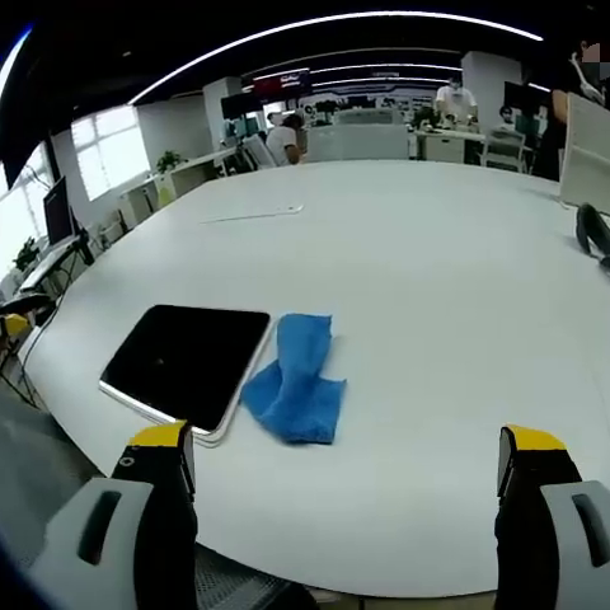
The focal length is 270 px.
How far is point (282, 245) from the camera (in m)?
0.435
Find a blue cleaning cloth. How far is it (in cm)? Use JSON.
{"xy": [296, 403], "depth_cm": 20.3}
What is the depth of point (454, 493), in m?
0.146
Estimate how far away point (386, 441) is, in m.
0.187
